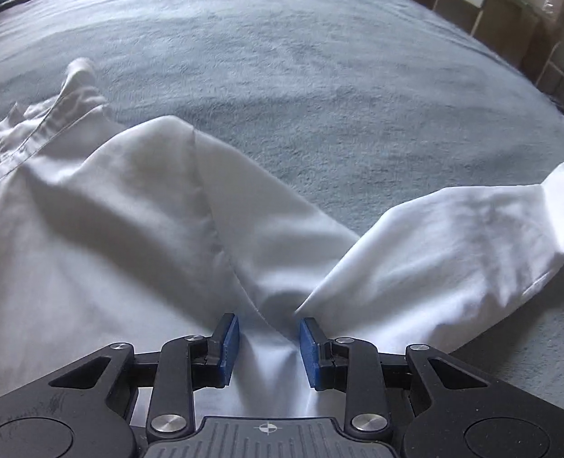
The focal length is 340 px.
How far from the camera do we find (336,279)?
0.152 meters

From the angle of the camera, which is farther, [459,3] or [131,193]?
[459,3]

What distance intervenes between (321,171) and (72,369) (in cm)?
18.3

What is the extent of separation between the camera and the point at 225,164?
17.7 centimetres

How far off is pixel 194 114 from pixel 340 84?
143mm

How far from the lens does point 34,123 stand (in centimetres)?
21.1

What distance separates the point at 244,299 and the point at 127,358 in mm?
76

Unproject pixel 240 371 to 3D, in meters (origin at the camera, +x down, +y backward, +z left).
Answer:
(0.061, -0.135, 0.018)

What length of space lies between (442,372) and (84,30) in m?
0.542

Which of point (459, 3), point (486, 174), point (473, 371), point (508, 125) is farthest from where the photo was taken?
point (459, 3)

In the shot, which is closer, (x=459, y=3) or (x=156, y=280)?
(x=156, y=280)

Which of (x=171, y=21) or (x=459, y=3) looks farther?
(x=459, y=3)

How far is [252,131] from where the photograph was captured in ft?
0.773

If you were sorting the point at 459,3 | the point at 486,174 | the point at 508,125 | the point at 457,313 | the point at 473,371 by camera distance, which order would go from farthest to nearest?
the point at 459,3 > the point at 508,125 > the point at 486,174 > the point at 457,313 > the point at 473,371

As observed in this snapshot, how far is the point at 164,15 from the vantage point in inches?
15.86

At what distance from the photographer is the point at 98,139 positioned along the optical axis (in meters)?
0.200

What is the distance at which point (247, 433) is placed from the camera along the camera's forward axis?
5.7 centimetres

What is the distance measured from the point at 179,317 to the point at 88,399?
0.091 metres

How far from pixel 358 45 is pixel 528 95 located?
335mm

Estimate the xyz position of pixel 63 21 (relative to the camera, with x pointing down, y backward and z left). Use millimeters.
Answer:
(-355, -401, 357)

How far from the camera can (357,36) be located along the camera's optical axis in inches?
16.19

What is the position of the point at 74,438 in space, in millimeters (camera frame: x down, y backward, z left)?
(40, -47, 40)

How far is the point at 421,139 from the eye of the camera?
0.261 m
